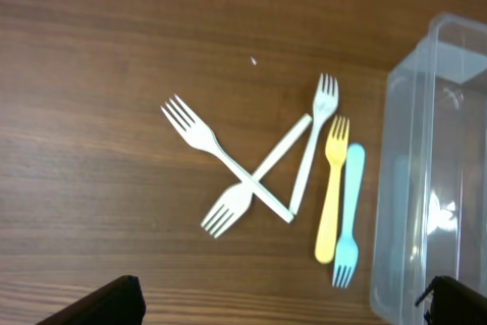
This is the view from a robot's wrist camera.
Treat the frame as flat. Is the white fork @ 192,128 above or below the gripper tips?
The white fork @ 192,128 appears above the gripper tips in the frame.
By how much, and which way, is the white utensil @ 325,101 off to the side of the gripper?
From here, 0.041 metres to the right.
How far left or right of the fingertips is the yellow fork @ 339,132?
Roughly 0.058 metres to the right.
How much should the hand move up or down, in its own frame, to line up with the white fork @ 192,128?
The TCP, moving up or down in the gripper's own frame to center on the white fork @ 192,128, needs to go 0.034 metres down.
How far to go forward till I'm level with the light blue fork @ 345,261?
Something like 0.202 metres.
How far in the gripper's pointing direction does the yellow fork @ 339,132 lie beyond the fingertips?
About 0.289 metres.
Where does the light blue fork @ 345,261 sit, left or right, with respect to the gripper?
Confirmed: right.
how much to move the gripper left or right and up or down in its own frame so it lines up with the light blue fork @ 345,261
To center the light blue fork @ 345,261 on the tool axis, the gripper moves 0.061 metres to the right and 0.163 metres down.
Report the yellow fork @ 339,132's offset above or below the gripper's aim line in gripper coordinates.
In gripper coordinates, the vertical correction needed to align with the yellow fork @ 339,132 is 0.051 metres down.
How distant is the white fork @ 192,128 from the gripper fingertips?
The fingertips are 0.273 metres from the white fork @ 192,128.
